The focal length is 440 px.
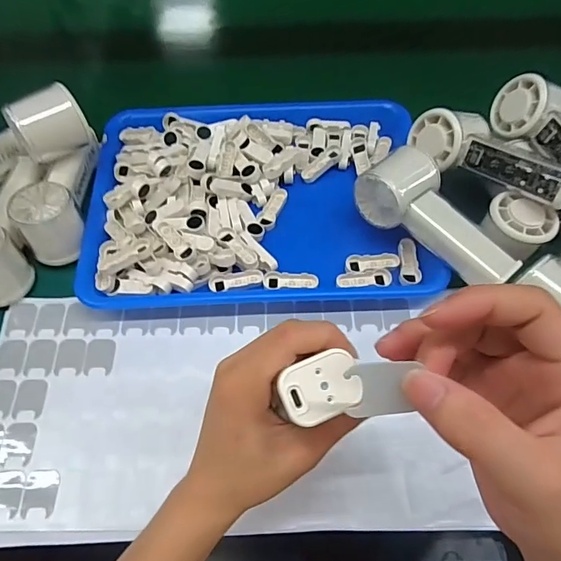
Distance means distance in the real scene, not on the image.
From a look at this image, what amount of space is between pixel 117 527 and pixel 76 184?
31.5cm

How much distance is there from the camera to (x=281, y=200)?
0.46m

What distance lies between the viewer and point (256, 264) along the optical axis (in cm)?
41.4

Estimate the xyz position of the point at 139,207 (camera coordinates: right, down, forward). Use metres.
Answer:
(-0.142, -0.072, 0.442)

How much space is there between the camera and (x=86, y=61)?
1061 mm

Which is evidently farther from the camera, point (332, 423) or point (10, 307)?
point (10, 307)

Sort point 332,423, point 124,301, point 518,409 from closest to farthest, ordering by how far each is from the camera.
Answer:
point 518,409
point 332,423
point 124,301

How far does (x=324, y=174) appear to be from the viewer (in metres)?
0.48

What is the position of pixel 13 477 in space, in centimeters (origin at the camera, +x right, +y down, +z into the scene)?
(-20.8, 15.4, 32.8)

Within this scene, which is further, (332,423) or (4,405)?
(4,405)

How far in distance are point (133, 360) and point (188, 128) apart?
271 millimetres

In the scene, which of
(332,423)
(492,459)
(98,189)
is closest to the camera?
(492,459)

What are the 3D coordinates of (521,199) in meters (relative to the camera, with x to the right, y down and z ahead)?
(0.207, -0.068, 0.389)

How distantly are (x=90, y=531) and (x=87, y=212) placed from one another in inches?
11.30

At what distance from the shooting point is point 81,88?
1095 mm

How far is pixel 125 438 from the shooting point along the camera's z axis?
13.65 inches

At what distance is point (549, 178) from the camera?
0.36m

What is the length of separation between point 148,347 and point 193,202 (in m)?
0.15

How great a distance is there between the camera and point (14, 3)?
35.34 inches

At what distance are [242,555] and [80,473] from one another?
0.24 m

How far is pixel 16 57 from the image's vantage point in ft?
3.19

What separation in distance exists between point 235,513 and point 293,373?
0.10 m

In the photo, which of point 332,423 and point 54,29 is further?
point 54,29
